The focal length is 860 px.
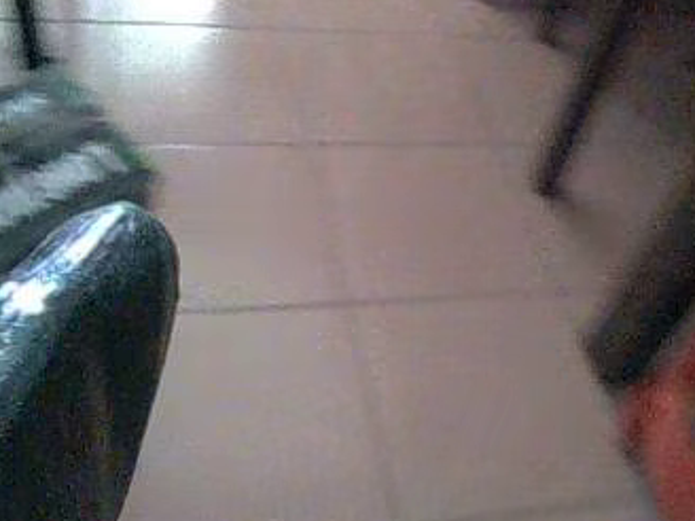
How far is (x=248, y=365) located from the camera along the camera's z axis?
92.9cm

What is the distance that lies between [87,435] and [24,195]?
33.13 inches

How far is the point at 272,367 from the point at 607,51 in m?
0.534

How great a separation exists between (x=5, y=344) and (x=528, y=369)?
939 millimetres

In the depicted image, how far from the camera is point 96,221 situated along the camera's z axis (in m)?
0.090

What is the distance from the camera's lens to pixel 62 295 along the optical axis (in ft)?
0.249

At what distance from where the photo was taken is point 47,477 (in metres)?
0.072

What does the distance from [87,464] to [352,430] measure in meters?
0.835

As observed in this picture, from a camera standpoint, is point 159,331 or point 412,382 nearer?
point 159,331

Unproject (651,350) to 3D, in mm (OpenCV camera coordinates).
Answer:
(333, 98, 928)

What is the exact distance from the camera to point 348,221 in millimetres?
1072

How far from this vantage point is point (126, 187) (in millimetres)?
895

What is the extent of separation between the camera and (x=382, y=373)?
94.2 centimetres

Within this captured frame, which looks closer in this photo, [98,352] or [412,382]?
[98,352]

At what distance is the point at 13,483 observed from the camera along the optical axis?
6.6cm

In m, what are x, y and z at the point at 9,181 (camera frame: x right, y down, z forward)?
(-0.336, -0.080, 0.866)

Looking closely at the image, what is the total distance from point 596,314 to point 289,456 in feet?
1.376

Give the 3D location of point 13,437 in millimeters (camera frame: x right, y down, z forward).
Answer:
(-25, 13, 66)

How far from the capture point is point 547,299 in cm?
103.9

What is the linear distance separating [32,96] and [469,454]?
1.950 feet
